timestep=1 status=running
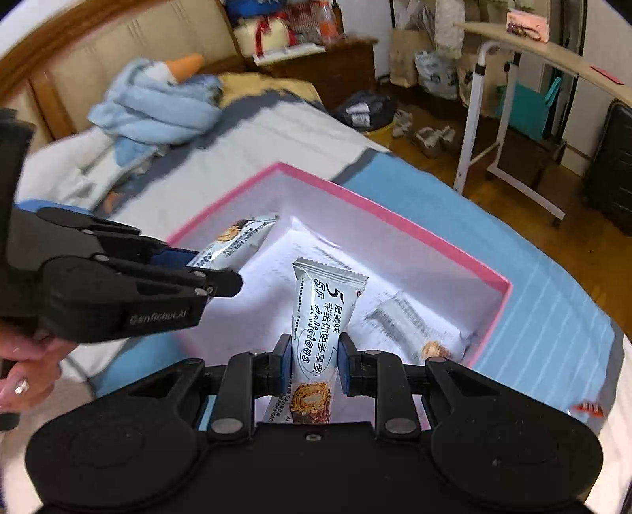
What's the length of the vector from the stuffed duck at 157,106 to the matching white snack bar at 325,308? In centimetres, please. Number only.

69.6

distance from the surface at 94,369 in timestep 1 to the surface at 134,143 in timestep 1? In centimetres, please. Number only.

54.0

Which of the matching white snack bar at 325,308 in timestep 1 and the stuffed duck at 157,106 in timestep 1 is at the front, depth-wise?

matching white snack bar

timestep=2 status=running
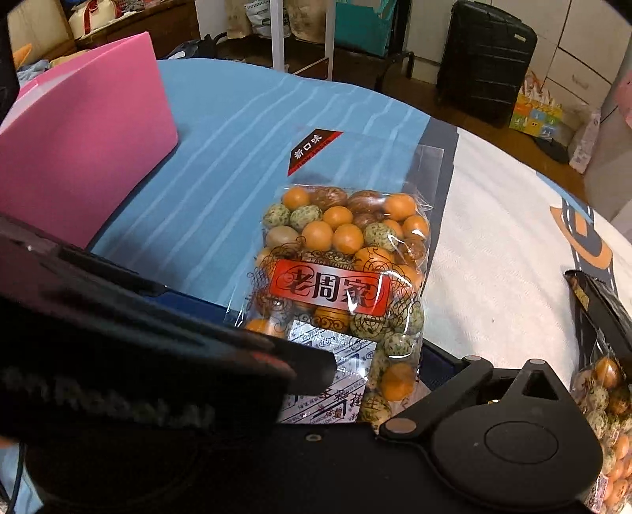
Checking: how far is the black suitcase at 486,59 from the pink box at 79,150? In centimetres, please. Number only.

133.9

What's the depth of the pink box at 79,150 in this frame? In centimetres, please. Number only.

12.4

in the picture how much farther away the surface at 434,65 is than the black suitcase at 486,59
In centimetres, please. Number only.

30.2

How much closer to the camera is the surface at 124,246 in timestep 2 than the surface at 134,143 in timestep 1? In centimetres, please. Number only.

40.3

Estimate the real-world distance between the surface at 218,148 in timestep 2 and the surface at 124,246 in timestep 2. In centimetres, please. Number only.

11.3

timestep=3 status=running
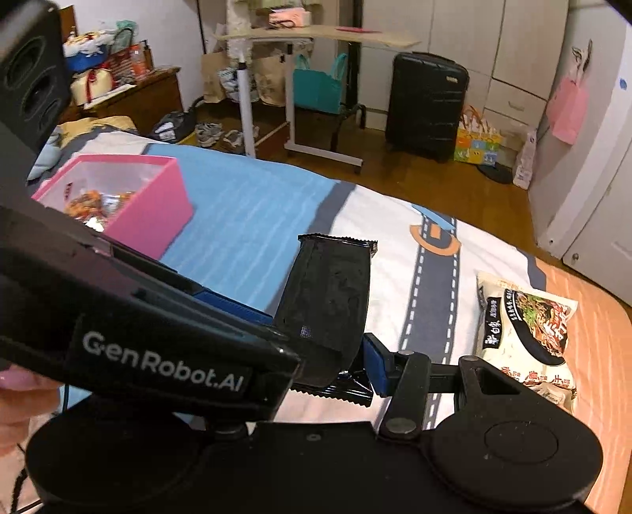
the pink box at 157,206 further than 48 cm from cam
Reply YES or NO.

NO

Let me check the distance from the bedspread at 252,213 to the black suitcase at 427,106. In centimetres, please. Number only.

118.2

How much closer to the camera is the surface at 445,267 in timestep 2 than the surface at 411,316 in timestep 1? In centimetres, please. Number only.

10.8

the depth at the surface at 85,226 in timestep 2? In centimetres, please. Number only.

15.2

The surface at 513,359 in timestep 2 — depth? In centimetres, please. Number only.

13.5

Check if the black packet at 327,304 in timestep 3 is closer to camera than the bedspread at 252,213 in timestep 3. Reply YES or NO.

YES

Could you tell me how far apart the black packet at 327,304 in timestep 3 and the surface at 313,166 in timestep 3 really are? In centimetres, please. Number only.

125.0

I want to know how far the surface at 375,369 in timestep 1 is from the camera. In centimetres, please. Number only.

9.8

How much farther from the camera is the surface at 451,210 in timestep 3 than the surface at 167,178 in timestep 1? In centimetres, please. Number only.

57.9

